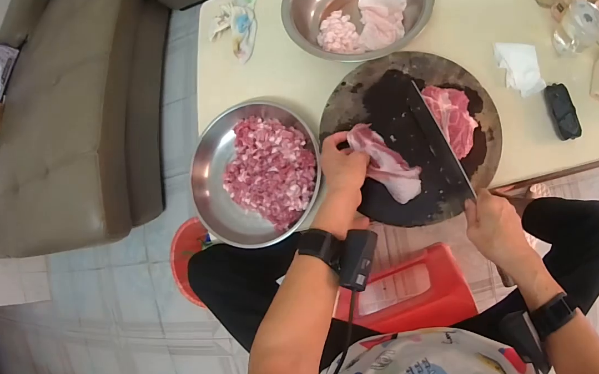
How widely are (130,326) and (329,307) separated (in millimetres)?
1228

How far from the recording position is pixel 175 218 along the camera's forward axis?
1.292 m

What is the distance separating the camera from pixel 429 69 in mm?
551

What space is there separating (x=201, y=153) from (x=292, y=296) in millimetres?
417

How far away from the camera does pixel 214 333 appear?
1.149 m

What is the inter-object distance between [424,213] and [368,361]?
0.836 feet

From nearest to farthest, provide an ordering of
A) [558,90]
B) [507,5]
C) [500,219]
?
[500,219]
[558,90]
[507,5]

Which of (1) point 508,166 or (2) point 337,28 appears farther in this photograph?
(2) point 337,28

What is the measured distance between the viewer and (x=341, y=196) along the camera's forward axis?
44.7cm

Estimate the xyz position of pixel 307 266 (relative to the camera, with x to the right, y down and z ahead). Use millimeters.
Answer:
(7, 90, 382)

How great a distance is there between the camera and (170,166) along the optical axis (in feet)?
4.244

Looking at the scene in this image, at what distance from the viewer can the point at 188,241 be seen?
1.029 meters

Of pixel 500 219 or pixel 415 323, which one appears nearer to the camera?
pixel 500 219

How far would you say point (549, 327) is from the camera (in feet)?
0.960

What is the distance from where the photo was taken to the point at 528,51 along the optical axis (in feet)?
1.758

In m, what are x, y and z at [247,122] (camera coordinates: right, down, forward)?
(-0.103, -0.123, 0.654)

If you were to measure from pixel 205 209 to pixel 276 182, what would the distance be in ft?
0.534

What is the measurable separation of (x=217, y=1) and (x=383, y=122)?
0.534m

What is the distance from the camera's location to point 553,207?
49.9cm

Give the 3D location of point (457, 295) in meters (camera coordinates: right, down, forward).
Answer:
(0.275, 0.199, 0.544)

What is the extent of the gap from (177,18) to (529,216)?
5.435 feet

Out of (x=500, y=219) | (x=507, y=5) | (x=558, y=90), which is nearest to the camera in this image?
(x=500, y=219)

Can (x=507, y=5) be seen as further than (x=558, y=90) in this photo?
Yes
